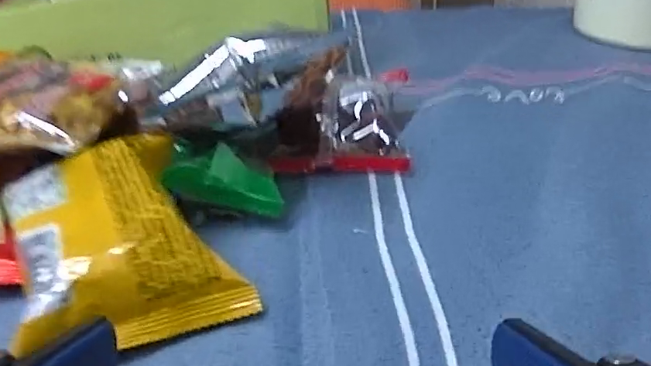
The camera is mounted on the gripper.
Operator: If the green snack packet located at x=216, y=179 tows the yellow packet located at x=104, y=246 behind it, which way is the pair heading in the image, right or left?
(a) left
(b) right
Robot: (b) right
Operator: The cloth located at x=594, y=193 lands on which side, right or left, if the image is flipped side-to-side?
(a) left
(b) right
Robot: (a) left
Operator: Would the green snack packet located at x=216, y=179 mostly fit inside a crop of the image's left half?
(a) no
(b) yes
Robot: (b) yes
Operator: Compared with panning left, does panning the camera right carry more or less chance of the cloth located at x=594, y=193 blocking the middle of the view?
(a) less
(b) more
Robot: (b) more
